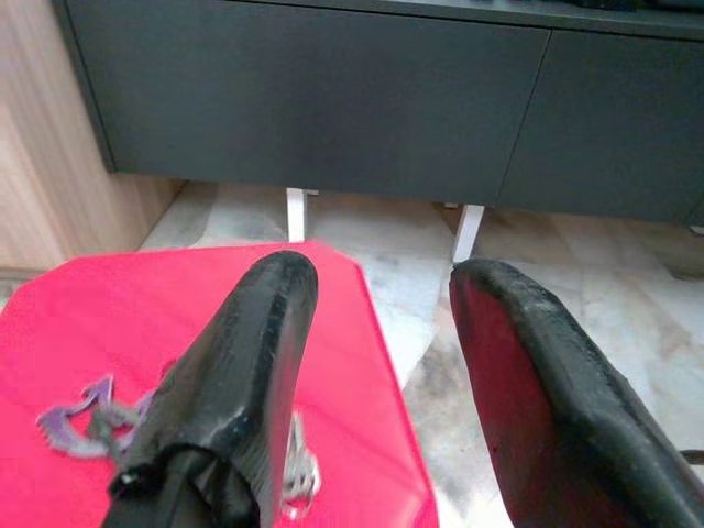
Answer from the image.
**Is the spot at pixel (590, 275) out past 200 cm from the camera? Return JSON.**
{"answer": false}

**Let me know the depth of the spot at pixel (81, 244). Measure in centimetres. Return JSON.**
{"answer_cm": 81.0}

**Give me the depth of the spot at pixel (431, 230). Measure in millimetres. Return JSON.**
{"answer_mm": 1123}

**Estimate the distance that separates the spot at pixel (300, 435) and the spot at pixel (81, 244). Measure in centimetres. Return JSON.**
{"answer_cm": 73.5}

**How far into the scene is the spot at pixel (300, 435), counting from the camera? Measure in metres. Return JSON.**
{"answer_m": 0.250}

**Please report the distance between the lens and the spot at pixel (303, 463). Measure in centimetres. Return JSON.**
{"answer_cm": 23.6}

